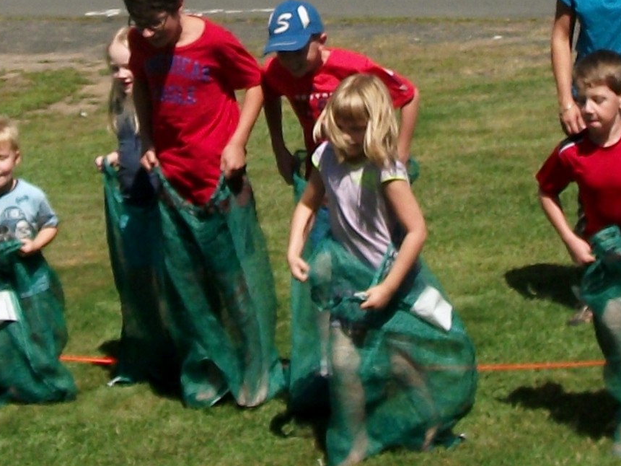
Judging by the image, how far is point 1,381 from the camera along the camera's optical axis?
5584 mm

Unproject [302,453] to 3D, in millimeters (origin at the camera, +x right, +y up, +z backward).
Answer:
(-29, -801, -4975)

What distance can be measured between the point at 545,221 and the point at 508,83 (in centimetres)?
415

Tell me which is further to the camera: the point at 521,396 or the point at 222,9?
the point at 222,9

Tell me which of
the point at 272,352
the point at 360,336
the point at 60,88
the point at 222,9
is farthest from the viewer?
the point at 222,9

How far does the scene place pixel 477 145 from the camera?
32.7 feet

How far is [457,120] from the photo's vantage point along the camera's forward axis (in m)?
10.8

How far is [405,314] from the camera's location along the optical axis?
4.66m

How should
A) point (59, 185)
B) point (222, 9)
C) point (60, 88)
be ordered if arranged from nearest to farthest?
point (59, 185) < point (60, 88) < point (222, 9)

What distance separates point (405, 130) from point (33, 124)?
7.24 meters

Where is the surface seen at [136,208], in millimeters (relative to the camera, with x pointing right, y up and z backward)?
(-720, 103, -5675)

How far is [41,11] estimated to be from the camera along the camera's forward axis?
18.4 meters

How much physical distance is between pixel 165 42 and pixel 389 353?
1424 millimetres

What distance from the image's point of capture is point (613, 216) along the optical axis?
477cm

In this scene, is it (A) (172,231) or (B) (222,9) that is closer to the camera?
(A) (172,231)

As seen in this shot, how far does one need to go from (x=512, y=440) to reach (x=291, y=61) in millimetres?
1591

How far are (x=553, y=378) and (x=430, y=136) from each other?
4958mm

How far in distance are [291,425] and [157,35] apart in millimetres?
1545

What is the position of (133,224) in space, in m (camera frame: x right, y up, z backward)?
(-0.74, 0.03, -5.68)

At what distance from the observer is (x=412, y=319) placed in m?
4.67

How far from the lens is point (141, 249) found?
5.72m

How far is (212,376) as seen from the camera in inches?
217

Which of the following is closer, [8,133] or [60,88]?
[8,133]
